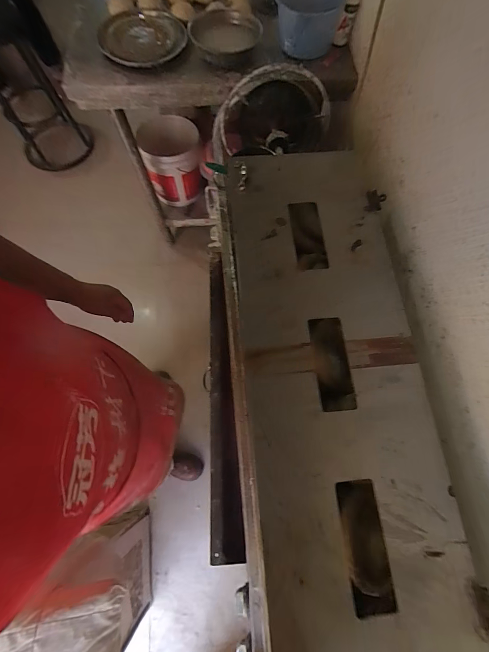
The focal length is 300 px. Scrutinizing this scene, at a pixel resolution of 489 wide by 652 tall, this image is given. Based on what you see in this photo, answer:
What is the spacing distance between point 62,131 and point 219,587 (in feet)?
7.602

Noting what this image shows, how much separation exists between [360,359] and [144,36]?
3.354 feet

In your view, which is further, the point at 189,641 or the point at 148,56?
the point at 189,641

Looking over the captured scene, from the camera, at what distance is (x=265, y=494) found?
0.415 meters

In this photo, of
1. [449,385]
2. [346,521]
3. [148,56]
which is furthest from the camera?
[148,56]

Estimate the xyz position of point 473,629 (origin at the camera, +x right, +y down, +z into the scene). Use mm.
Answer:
(290, 385, 355)

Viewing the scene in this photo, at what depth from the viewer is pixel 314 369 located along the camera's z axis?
472 mm

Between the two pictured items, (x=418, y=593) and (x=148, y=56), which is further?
(x=148, y=56)

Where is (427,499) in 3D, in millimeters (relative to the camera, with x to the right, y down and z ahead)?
(256, 244, 402)

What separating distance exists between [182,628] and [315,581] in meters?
1.103

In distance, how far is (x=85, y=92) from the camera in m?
0.805

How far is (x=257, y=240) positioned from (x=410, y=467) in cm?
44.8

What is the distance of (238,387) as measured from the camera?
68.0 cm

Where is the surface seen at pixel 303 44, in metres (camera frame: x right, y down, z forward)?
(0.163, -0.771, 0.833)

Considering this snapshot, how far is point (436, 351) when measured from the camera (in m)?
0.576

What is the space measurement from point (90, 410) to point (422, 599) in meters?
0.467

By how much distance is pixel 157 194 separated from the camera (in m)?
1.369

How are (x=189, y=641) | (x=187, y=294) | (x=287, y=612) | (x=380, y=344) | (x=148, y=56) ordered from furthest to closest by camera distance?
(x=187, y=294)
(x=189, y=641)
(x=148, y=56)
(x=380, y=344)
(x=287, y=612)

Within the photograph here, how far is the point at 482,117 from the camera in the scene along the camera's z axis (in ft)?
1.469

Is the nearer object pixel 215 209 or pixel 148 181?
pixel 215 209

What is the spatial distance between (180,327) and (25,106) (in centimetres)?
139.7

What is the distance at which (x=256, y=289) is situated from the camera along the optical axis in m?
0.518

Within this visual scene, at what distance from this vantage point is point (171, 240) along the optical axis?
154.6cm
